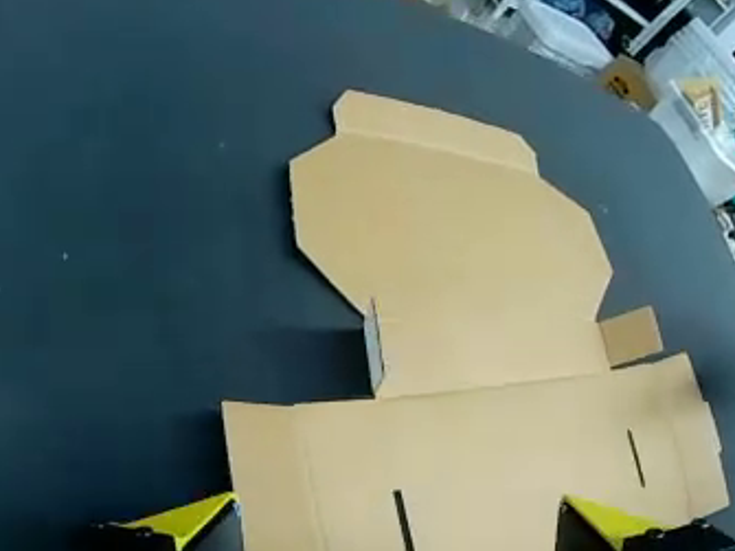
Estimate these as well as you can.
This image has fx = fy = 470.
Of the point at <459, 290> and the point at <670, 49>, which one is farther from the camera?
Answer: point at <670, 49>
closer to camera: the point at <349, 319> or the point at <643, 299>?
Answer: point at <349, 319>
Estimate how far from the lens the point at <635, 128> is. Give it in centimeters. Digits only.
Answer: 58.4
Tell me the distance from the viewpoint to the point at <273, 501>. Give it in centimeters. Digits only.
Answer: 16.8
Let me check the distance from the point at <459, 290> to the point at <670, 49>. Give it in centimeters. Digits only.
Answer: 196.8
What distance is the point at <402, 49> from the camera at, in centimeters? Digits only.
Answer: 40.2
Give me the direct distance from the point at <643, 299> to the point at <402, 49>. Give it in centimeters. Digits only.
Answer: 32.0
